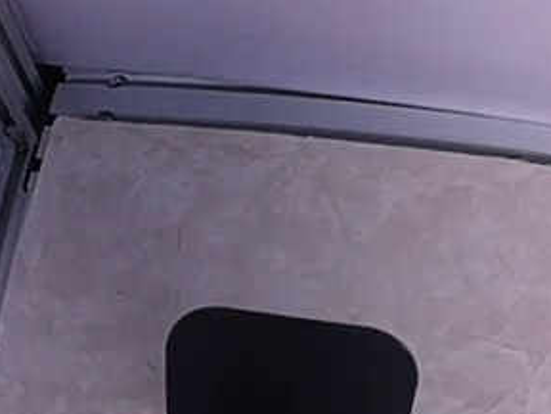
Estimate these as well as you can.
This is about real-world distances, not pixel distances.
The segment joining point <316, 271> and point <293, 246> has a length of 1.6 centimetres.
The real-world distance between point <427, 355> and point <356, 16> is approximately 16.2 centimetres.
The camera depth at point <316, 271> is 31.2 centimetres.
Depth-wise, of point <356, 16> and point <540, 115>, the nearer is point <356, 16>.
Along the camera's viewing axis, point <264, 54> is 35.1 centimetres out.
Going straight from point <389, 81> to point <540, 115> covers 9.1 centimetres.
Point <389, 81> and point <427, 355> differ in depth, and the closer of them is point <427, 355>.
